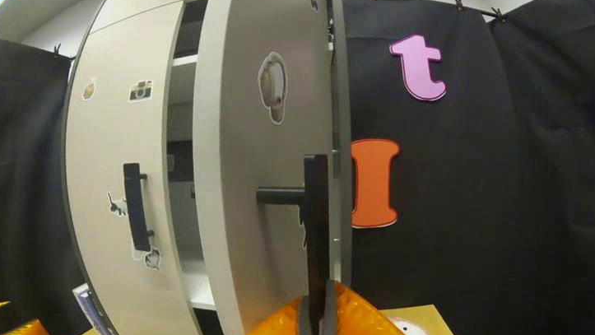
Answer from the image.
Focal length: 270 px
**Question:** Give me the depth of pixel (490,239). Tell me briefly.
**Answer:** Looks like 74.1cm.

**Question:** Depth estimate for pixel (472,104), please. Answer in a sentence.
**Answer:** That's 77.9cm.

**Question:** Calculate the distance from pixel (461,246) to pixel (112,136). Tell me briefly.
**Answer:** ~102.5cm

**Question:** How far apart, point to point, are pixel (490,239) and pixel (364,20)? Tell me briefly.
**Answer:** Looks like 103.1cm.

